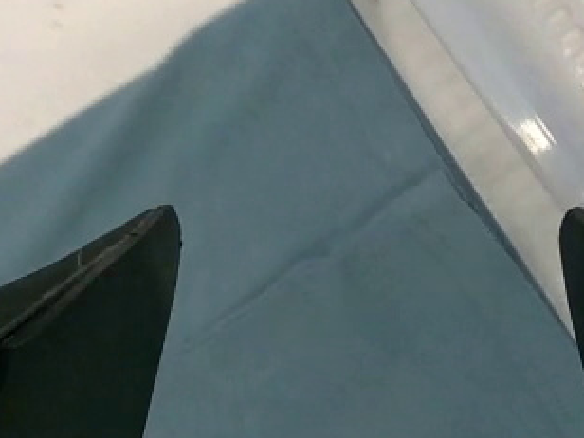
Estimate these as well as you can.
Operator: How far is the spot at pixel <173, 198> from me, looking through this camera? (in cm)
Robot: 31.3 cm
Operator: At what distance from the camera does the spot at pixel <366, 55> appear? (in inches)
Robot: 11.6 in
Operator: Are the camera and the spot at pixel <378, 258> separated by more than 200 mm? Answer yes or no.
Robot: yes
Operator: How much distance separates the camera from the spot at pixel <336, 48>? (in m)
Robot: 0.298 m
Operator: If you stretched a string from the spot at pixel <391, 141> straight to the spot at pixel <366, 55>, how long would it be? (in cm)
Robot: 3.6 cm
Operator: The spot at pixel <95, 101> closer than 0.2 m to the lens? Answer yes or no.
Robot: no
